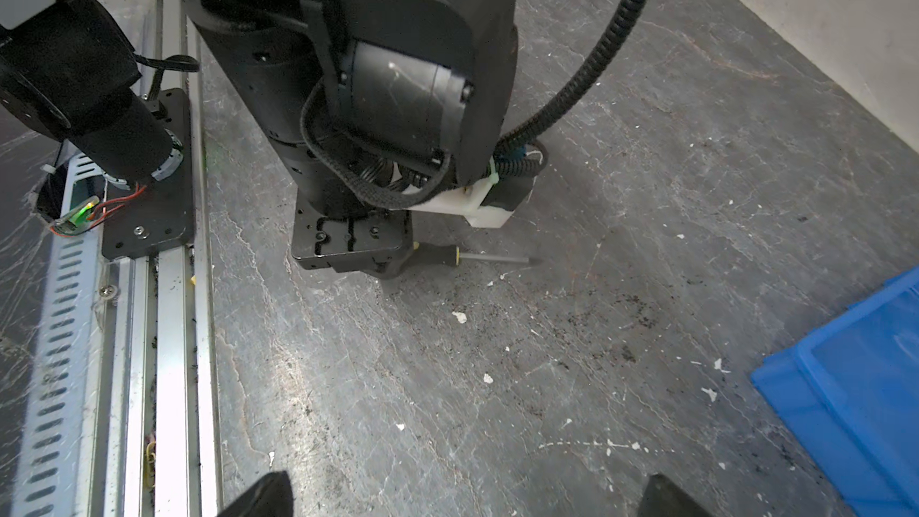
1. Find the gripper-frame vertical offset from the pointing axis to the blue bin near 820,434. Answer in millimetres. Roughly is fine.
103 mm down
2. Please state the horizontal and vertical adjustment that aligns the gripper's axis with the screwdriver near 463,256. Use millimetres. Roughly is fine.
2 mm left; 39 mm down
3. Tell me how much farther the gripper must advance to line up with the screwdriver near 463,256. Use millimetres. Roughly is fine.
233 mm
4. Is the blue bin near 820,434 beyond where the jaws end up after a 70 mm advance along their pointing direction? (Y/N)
Y
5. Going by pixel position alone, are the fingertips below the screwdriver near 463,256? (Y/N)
Y
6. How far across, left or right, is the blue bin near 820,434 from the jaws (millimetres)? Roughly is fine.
233 mm right
